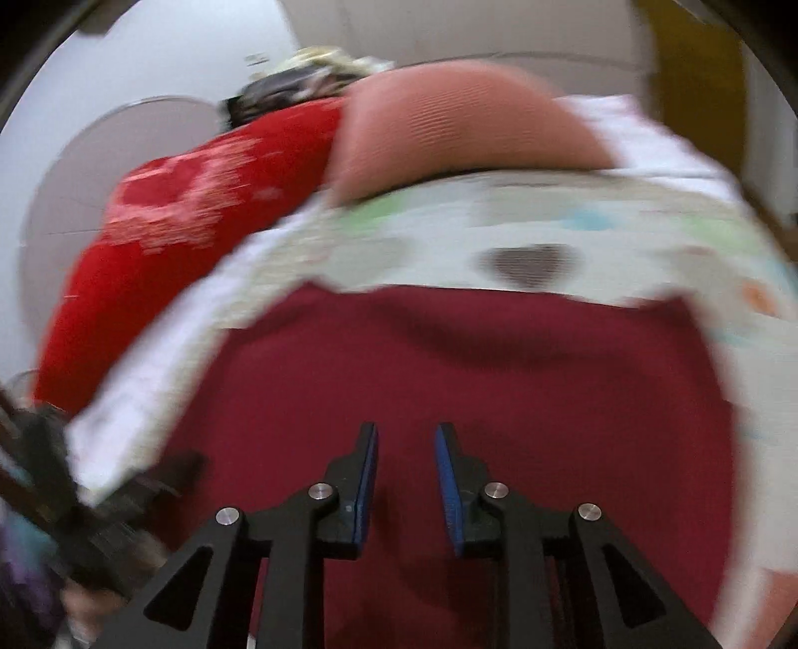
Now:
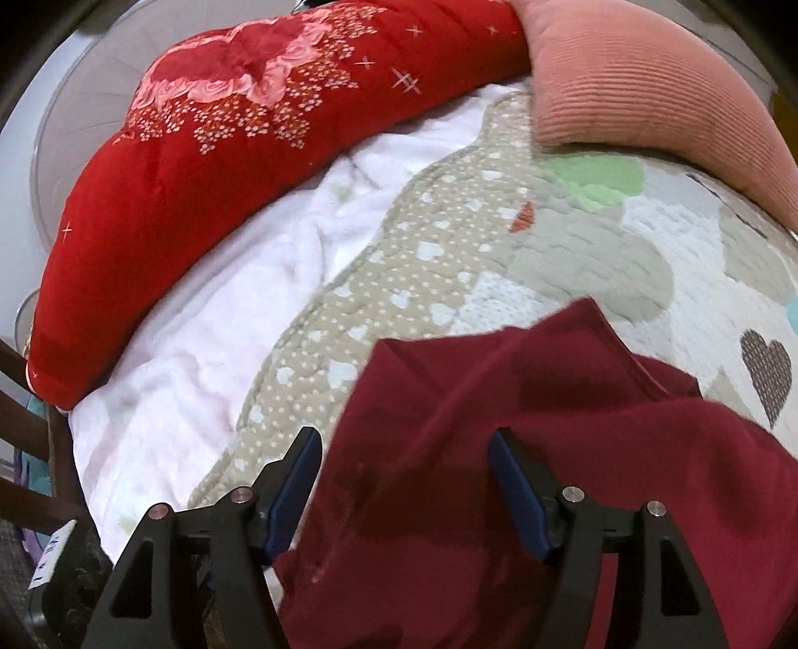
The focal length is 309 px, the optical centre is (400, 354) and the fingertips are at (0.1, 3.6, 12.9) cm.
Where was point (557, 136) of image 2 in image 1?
[346, 198]
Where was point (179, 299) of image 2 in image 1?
[134, 351]
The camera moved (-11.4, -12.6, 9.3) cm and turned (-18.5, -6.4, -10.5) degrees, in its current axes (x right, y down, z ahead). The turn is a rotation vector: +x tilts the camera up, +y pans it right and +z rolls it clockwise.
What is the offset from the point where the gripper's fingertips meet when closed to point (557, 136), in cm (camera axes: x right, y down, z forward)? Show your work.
Match in image 1: (346, 198)
Lens distortion: too large to triangulate
Depth ~ 17.8 cm
Right of the camera ~ 12.7 cm
Down from the camera ~ -17.6 cm
Offset = (right, down, depth) - fingertips = (12.7, -17.6, 17.8) - (0.1, 3.6, 12.9) = (12.6, -21.2, 4.9) cm
If I closed now, would that point be between the fingertips? no
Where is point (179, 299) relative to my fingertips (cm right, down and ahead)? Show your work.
Match in image 1: (134, 351)
Lens distortion: too large to triangulate
Depth ~ 24.8 cm
Right of the camera ~ -22.3 cm
Down from the camera ~ -5.5 cm
Offset = (right, down, depth) - fingertips = (-22.3, -5.5, 24.8) - (0.1, 3.6, 12.9) = (-22.4, -9.1, 11.9) cm
If I closed now, would that point be between the fingertips? no
